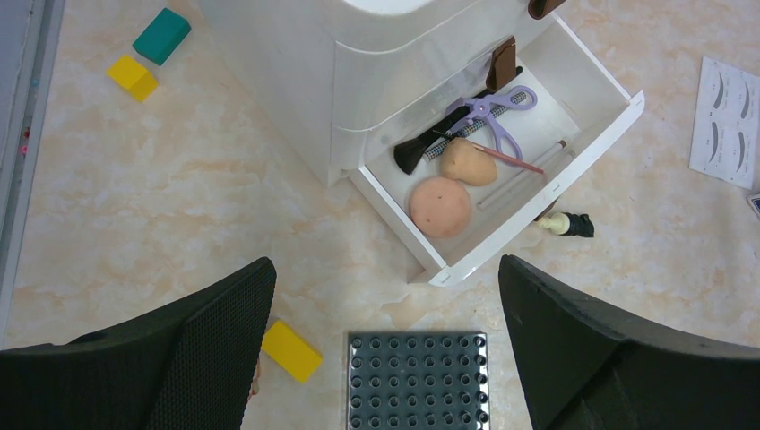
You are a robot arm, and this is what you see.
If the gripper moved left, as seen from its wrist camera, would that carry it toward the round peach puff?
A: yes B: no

B

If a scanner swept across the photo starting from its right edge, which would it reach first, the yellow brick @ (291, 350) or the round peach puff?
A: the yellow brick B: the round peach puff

B

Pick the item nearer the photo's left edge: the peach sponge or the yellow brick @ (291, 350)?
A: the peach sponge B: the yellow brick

B

